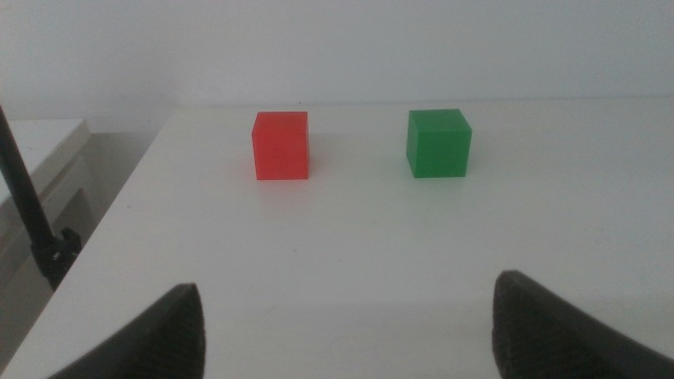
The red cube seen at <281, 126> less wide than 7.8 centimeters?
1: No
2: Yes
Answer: 2
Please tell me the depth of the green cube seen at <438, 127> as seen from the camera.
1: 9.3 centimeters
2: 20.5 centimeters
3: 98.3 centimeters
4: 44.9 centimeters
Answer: 4
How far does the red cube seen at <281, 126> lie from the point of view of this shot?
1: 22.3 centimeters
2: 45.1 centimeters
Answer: 2
